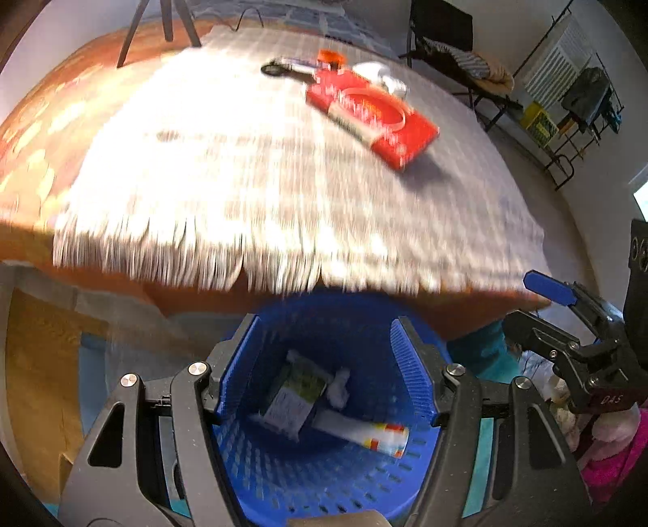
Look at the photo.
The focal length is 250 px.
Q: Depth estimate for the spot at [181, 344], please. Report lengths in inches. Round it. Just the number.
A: 14
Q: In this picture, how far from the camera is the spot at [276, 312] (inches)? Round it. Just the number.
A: 8
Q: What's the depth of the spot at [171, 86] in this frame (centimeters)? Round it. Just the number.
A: 19
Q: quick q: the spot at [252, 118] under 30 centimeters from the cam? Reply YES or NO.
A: YES
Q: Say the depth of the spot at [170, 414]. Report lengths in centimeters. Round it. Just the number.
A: 6
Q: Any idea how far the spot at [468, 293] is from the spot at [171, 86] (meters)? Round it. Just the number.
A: 0.38
